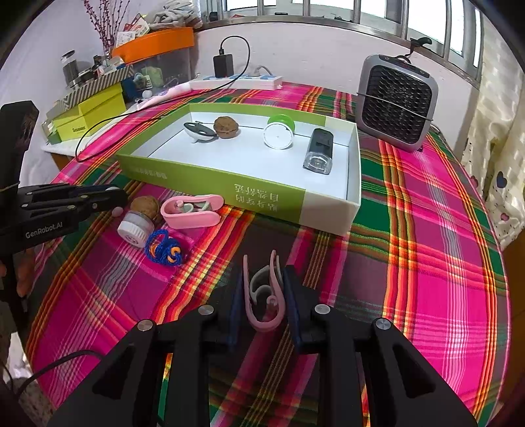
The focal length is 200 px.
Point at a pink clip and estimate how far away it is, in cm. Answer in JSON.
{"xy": [179, 220], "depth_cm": 14.4}
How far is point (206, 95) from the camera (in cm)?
39.7
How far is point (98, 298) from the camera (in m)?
0.111
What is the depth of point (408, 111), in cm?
19.0
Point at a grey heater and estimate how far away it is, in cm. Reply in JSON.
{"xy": [398, 94], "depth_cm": 18.4}
